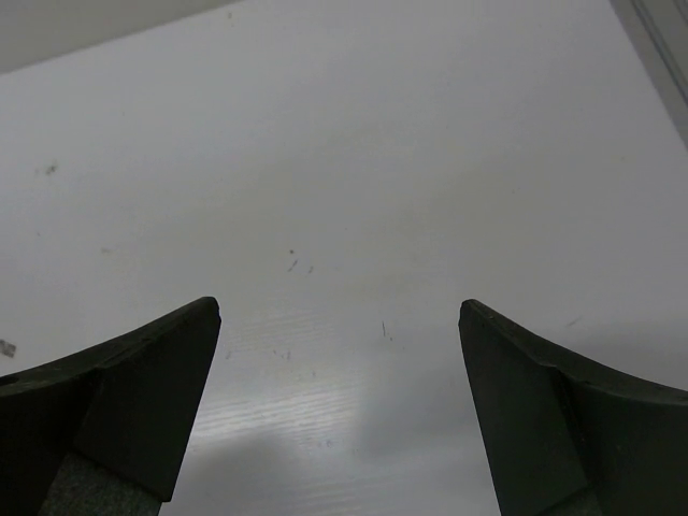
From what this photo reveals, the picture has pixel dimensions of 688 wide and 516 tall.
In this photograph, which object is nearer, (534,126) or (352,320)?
(352,320)

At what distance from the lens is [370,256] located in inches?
12.25

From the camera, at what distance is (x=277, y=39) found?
398mm

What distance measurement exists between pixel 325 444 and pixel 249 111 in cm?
28.2

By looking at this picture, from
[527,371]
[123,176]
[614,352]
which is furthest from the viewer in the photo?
[123,176]

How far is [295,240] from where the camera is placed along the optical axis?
0.327 metres

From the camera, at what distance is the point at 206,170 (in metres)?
0.365

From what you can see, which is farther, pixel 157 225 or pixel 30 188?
pixel 30 188

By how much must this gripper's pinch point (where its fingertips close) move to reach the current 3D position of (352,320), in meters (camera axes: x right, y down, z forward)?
(0.005, 0.027, 0.149)

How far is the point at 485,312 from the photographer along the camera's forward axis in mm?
127

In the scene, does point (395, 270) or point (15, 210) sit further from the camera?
point (15, 210)

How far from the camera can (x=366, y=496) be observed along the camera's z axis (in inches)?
10.28

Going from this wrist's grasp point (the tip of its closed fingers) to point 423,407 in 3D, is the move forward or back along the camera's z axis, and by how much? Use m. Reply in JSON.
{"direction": "forward", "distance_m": 0.122}

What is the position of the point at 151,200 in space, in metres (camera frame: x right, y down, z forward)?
(-0.176, -0.047, 0.366)

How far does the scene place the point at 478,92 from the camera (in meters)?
0.339

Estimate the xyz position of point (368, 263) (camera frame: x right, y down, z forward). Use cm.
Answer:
(1.1, 0.7, 31.0)

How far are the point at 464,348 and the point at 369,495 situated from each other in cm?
16.9

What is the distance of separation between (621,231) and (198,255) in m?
0.312

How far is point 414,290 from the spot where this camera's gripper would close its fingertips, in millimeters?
156

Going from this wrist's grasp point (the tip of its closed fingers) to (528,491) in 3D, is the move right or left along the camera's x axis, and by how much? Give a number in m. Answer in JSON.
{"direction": "right", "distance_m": 0.044}

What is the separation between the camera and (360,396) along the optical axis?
281 mm

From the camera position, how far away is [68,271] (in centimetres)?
35.9

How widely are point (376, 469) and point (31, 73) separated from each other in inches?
20.59

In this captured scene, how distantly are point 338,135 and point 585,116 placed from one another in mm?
191

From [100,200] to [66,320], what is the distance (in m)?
0.109

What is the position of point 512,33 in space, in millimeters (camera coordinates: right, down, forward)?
(133, -186, 351)

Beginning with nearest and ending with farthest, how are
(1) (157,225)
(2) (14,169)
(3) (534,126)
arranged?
(3) (534,126)
(1) (157,225)
(2) (14,169)
